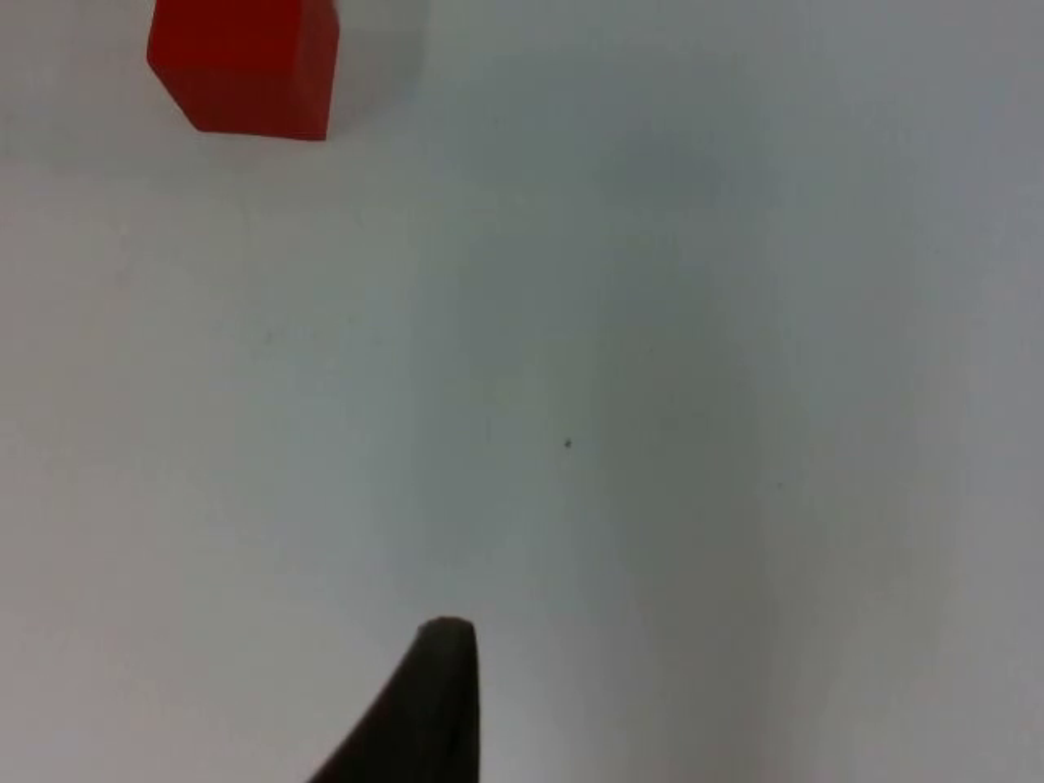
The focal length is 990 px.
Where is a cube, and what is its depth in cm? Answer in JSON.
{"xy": [245, 62], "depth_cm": 32.0}
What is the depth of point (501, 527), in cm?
34.1
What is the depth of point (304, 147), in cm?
37.0
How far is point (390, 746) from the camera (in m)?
0.084
